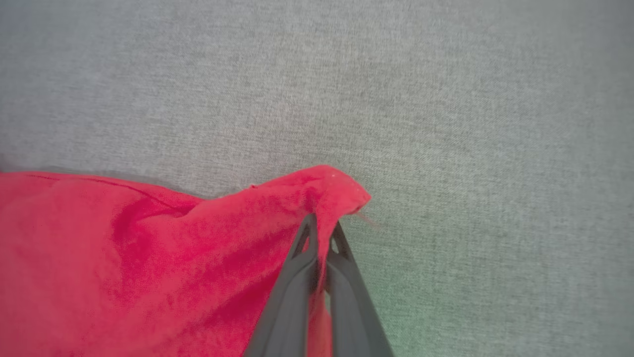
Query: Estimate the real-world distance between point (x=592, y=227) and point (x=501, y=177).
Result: The distance from point (x=592, y=227) to point (x=501, y=177) is 56 mm.
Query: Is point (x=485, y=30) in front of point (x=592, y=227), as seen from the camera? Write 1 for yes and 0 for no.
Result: 0
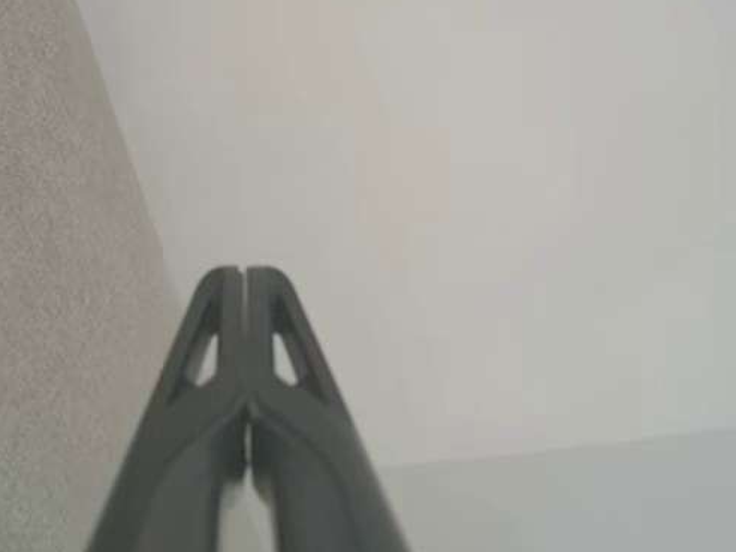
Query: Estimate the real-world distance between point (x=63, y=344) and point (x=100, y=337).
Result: The distance from point (x=63, y=344) to point (x=100, y=337) is 37 mm.
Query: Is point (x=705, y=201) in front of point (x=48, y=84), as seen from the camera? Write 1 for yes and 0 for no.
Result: 0
